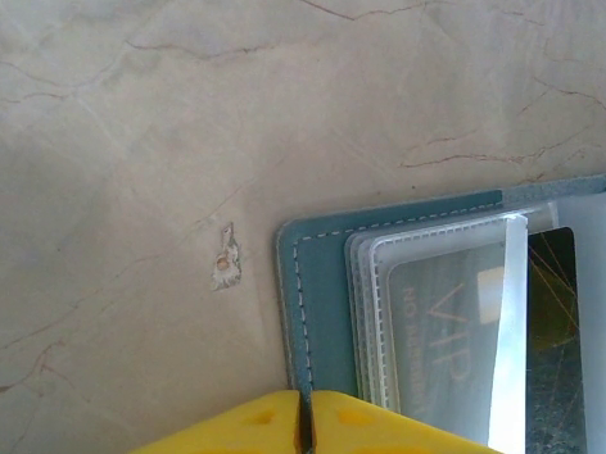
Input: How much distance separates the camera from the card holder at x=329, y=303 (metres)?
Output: Roughly 0.092 metres from the viewpoint.
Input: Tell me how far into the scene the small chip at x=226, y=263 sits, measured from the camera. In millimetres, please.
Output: Depth: 88 millimetres.
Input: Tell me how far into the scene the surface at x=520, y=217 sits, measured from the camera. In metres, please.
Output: Approximately 0.106 metres.
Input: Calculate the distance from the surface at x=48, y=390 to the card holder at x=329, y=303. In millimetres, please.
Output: Approximately 48 millimetres.
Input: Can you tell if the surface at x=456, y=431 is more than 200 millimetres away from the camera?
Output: No
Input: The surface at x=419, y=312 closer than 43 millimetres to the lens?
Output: No
